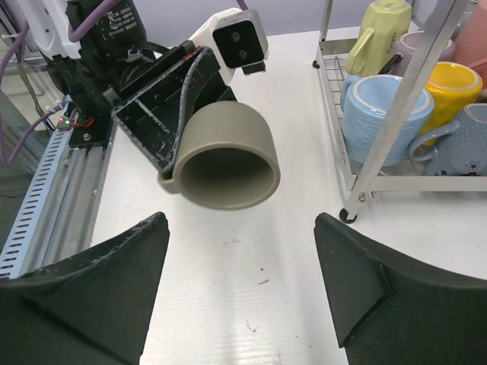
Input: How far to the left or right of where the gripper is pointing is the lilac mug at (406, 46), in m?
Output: About 0.242 metres right, I think.
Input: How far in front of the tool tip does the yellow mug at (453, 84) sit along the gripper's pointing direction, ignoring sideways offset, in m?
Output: Approximately 0.257 metres.
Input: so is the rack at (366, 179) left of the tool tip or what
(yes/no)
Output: No.
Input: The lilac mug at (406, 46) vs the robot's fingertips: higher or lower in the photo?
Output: The lilac mug at (406, 46) is higher in the photo.
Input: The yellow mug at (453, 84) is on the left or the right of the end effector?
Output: I'm going with right.
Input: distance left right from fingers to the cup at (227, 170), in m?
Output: 0.012 metres left, approximately.
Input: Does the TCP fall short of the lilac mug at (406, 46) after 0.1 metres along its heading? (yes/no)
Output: Yes.
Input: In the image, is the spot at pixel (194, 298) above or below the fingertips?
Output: In the image, the spot at pixel (194, 298) is below the fingertips.
